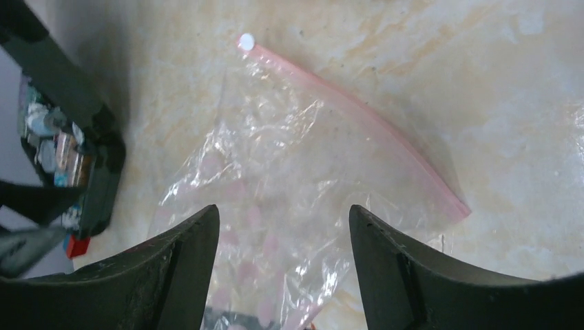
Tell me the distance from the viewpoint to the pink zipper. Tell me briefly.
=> Estimated at 262 millimeters.
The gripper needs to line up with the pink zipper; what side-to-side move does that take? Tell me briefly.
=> Maybe 66 millimeters to the right.
